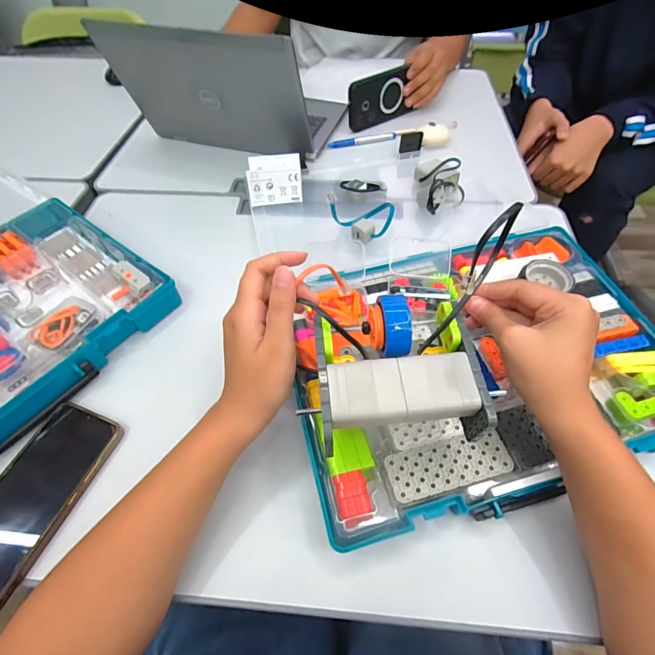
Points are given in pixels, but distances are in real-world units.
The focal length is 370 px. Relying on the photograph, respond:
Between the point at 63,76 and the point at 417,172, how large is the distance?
1.265m

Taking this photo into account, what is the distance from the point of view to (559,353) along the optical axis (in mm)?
259

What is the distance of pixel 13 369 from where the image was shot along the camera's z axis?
1.235ft

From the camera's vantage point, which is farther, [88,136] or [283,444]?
[88,136]

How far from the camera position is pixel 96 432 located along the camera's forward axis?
0.348 m

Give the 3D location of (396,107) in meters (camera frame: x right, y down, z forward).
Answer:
(0.125, -0.394, 0.666)

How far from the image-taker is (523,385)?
0.271m

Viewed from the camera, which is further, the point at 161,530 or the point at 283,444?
the point at 283,444

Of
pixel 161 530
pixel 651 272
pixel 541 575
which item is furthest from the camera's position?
pixel 651 272

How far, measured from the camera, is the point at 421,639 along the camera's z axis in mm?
390

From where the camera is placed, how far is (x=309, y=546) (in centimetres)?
31.3

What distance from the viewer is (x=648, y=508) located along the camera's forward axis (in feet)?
0.785

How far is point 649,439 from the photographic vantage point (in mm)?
314

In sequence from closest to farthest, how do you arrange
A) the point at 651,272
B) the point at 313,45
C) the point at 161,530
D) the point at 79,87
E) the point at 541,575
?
1. the point at 161,530
2. the point at 541,575
3. the point at 313,45
4. the point at 79,87
5. the point at 651,272

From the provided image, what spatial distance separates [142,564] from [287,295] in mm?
207

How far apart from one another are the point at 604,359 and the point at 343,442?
0.270 meters

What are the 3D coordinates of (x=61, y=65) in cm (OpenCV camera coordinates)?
(-81.3, -80.0, 113.5)

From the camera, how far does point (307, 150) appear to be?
58.2cm

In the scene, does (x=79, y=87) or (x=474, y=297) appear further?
(x=79, y=87)

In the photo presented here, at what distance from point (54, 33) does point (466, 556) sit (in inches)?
50.03

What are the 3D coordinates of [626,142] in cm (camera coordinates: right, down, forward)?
(55.6, -34.3, 69.0)

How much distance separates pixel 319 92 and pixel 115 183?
435 mm

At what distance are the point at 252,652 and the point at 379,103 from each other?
30.93 inches
